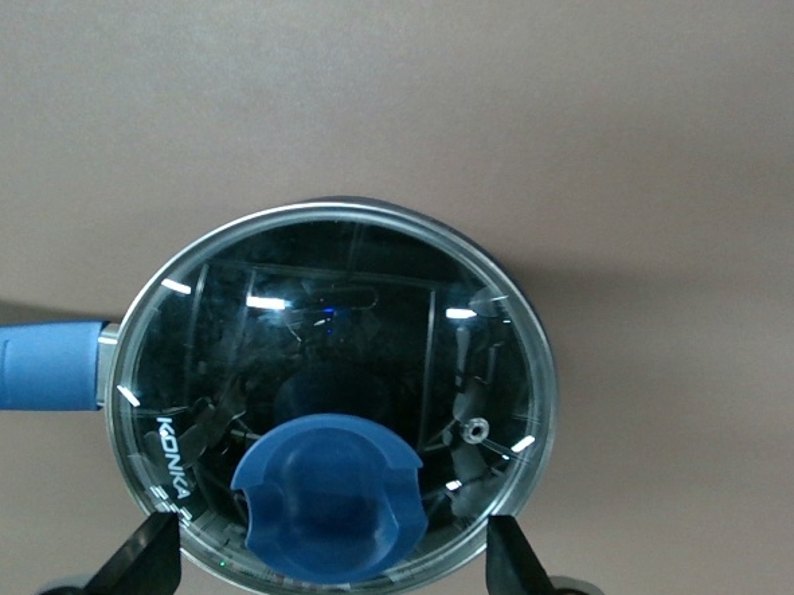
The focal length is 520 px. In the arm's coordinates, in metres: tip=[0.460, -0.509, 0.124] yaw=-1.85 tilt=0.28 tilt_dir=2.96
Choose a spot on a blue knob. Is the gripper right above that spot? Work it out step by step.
Blue knob: pixel (328, 498)
Where the gripper would land: (335, 524)
Error right in the image ~ -0.002 m
Error up in the image ~ 0.009 m
Image right, in the arm's axes = (cos(yaw), sin(yaw)) = (cos(-1.85), sin(-1.85)) = (-0.276, -0.961)
Image up, in the arm's axes = (-sin(yaw), cos(yaw)) = (0.961, -0.276)
Move = error right * image right + error up * image up = -0.002 * (-0.276, -0.961) + 0.009 * (0.961, -0.276) = (0.009, -0.001) m
New position = tip + move = (0.460, -0.509) + (0.009, -0.001) = (0.469, -0.510) m
Distance to move = sqrt(0.009**2 + (-0.001)**2) = 0.009 m
Lined up (within 0.02 m)? 0.009 < 0.02, so yes
